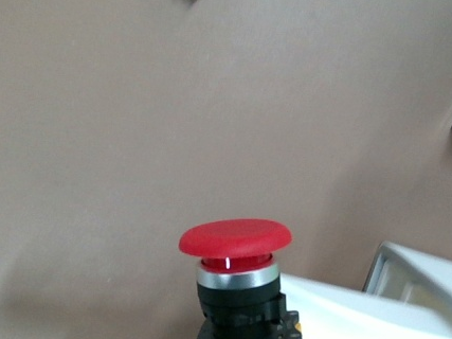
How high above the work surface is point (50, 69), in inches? 0.0 inches
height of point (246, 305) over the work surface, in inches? 11.9 inches
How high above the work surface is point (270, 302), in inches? 11.7 inches
